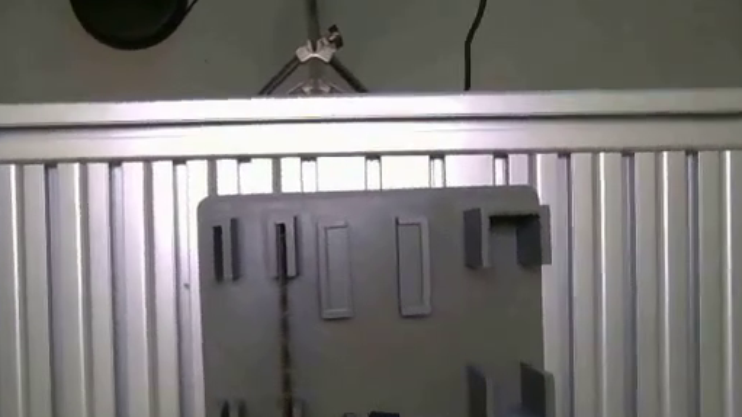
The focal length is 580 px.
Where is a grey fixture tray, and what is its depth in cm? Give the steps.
Position in the image: (410, 286)
Edges: (203, 340), (542, 331)
Size in the image = sqrt((542 - 203)^2 + (340 - 331)^2) = 339 px
True size: about 20.6 cm
Distance from the camera = focal length * true size / size in the image = 580 * 20.6 / 339 = 35.2 cm
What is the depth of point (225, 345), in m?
0.345
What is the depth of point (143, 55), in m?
1.159
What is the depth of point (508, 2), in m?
1.138
